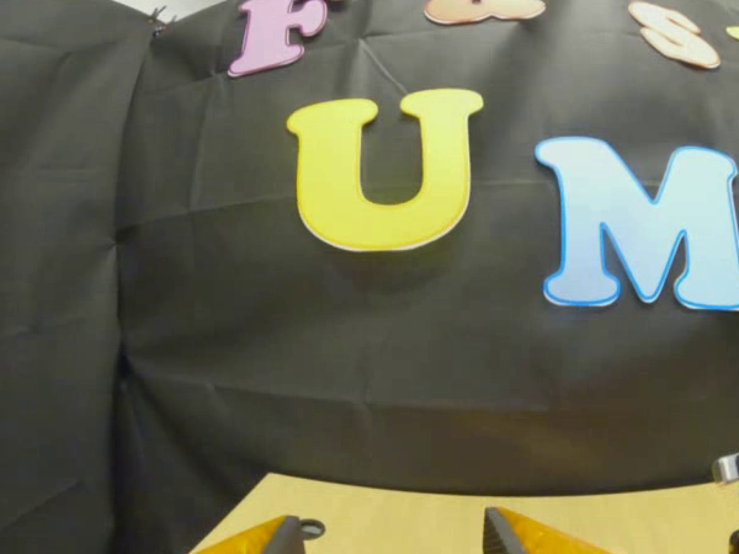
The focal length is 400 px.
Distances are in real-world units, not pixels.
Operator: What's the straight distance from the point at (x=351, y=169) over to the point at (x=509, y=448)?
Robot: Roughly 67.0cm.
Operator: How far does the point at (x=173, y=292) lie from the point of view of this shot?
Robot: Roughly 84.5cm.
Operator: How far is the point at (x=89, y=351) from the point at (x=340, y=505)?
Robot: Roughly 73.6cm.
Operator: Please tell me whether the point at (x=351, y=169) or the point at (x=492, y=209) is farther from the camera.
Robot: The point at (x=351, y=169).
